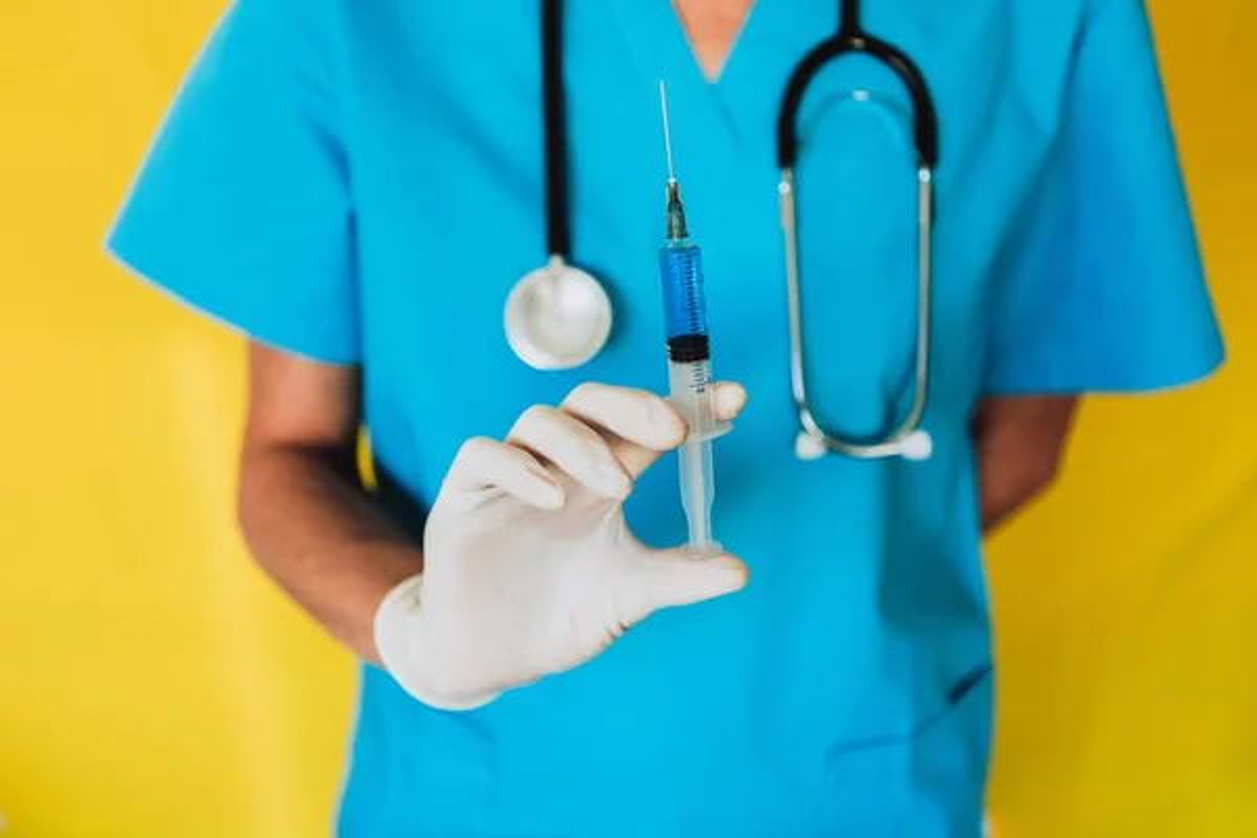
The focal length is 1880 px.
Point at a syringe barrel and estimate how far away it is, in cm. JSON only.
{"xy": [684, 302], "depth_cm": 62.6}
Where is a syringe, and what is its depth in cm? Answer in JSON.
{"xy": [690, 363], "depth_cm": 62.2}
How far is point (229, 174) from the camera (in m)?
0.70
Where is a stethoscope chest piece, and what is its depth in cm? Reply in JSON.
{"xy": [558, 317], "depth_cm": 67.7}
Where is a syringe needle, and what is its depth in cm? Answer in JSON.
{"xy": [667, 130], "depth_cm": 69.1}
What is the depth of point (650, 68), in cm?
69.1
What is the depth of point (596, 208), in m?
0.69
